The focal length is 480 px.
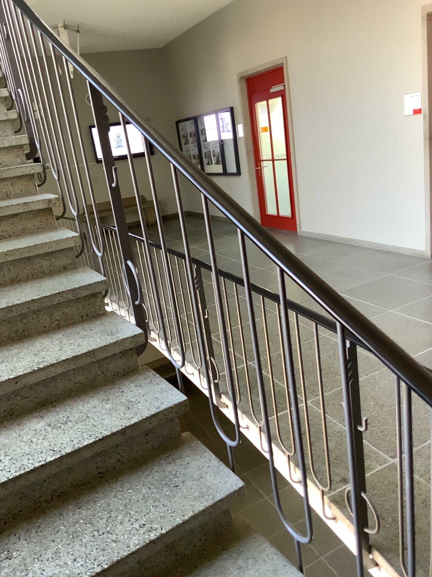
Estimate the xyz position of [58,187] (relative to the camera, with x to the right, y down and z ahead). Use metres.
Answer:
(-0.80, -0.49, 2.45)

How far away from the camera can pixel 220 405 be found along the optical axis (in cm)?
310

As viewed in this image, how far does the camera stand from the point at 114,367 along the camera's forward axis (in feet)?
5.89

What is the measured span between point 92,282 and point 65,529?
38.1 inches

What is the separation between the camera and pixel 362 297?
4312 millimetres

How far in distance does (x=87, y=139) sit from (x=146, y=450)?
1.17m

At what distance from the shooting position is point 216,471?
1.46 meters

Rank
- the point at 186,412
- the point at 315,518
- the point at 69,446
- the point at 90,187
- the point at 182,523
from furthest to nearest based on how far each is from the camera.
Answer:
the point at 315,518
the point at 90,187
the point at 186,412
the point at 69,446
the point at 182,523

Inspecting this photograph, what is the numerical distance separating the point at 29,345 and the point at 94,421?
0.48m

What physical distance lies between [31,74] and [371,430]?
84.7 inches

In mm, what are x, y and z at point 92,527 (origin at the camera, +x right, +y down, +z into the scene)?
(-337, 672, 1310)

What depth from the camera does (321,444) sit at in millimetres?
2002

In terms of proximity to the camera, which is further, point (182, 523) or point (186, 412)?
point (186, 412)

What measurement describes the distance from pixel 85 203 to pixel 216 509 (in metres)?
1.34

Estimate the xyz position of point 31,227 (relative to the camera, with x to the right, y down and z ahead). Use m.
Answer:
(-0.91, -0.27, 2.38)

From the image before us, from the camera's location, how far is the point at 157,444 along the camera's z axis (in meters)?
1.61

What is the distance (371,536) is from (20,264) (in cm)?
183

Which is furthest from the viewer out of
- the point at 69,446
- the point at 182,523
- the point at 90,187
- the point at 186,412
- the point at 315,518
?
the point at 315,518

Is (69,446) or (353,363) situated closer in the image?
(69,446)

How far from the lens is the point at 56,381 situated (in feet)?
5.51

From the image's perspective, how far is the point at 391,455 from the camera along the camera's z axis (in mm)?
1569

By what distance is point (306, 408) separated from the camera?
2.04 metres

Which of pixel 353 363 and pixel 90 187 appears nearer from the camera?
pixel 353 363
